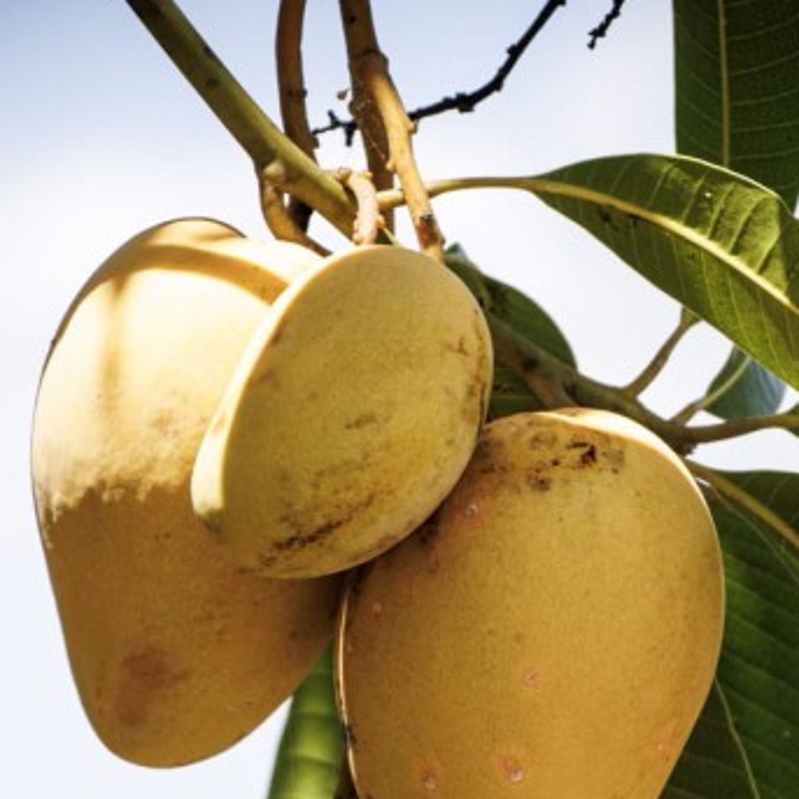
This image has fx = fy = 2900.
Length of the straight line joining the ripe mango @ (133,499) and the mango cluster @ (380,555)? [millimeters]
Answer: 53 mm or so.
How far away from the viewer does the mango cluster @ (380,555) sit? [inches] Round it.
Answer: It's 24 in away.
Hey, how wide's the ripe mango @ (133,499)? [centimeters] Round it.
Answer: About 6 cm across.
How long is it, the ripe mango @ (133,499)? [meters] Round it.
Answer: My estimate is 0.11 m.
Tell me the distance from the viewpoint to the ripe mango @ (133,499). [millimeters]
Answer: Estimated at 584 mm.
